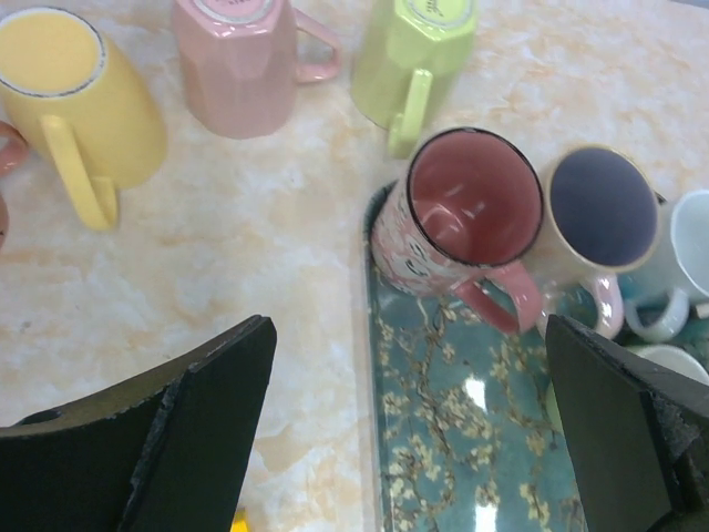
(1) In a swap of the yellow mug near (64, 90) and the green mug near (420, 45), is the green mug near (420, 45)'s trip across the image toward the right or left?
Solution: Left.
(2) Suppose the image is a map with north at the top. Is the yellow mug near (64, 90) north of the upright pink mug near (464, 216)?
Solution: Yes.
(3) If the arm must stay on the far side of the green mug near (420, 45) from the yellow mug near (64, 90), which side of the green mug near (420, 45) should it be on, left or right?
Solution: Right.
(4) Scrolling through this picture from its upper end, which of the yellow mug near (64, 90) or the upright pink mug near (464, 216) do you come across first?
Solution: The yellow mug.
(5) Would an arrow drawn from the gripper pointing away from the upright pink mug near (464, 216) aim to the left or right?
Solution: Left.
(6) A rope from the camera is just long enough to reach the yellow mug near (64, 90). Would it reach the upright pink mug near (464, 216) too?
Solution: No.
